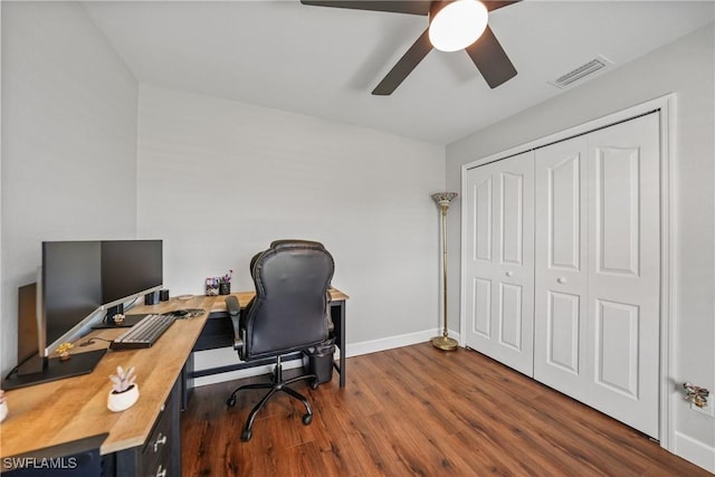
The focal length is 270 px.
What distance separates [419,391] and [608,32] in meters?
2.68

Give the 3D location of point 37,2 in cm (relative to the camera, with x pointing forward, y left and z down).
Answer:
(111, 134, -98)

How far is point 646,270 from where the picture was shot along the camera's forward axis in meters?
1.70

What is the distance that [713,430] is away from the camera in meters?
1.43

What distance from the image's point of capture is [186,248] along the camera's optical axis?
2.22 metres

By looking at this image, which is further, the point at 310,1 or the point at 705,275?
the point at 705,275

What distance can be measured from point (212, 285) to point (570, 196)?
9.81 feet

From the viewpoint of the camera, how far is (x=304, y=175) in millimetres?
2631

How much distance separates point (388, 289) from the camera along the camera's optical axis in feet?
9.92

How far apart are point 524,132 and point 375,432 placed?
2708mm

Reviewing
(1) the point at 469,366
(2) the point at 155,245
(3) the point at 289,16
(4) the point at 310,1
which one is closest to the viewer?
(4) the point at 310,1

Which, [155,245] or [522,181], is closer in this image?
[155,245]

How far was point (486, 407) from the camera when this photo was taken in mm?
1968

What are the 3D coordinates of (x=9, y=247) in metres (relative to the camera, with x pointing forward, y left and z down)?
(0.99, 1.30, 0.03)

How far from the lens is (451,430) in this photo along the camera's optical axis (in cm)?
173

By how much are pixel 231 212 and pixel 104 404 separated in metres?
1.76

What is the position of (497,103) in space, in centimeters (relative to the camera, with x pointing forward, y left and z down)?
(232, -122, -118)

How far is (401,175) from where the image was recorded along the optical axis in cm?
311

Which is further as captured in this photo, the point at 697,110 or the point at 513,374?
the point at 513,374

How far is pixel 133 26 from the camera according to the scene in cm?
154

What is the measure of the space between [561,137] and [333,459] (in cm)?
278

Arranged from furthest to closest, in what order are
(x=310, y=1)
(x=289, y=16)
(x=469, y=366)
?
(x=469, y=366) → (x=289, y=16) → (x=310, y=1)

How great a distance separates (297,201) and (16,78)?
69.2 inches
